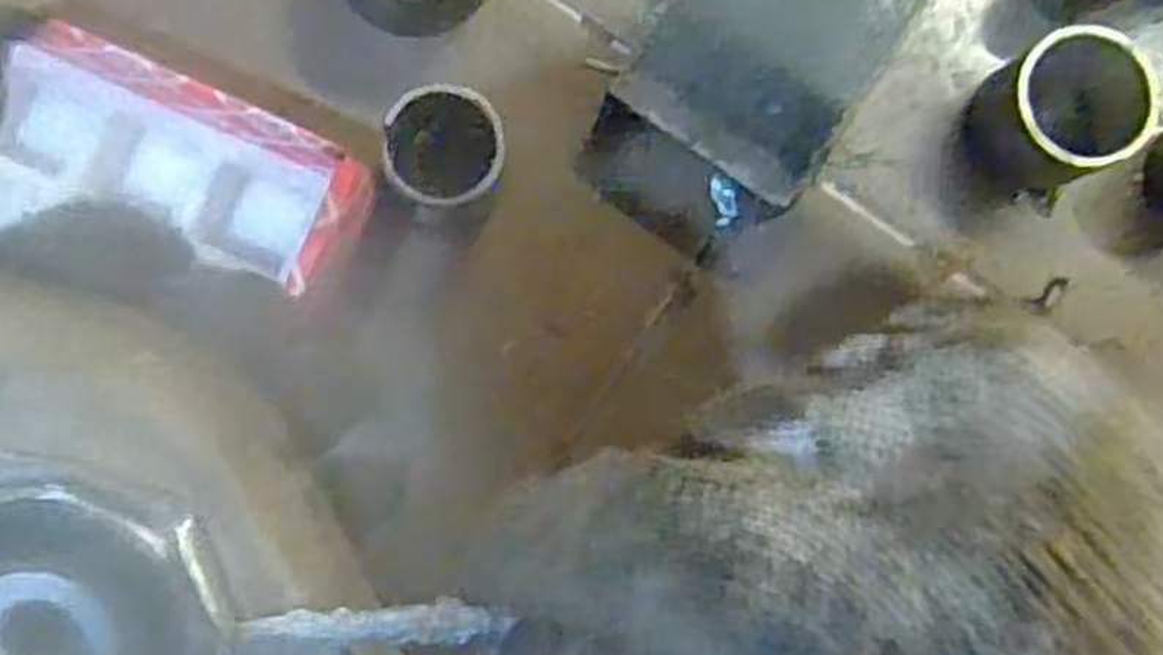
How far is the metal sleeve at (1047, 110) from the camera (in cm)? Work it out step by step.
Edge pixels: (963, 111), (1158, 110)
Real span ≈ 9.7 cm
Span in pixels = √((1158 - 963)² + (111 - 110)²) = 195 px
Focal length ≈ 1170 px
Depth = focal length · real span / span in pixels = 1170 · 9.7 / 195 = 58.2 cm
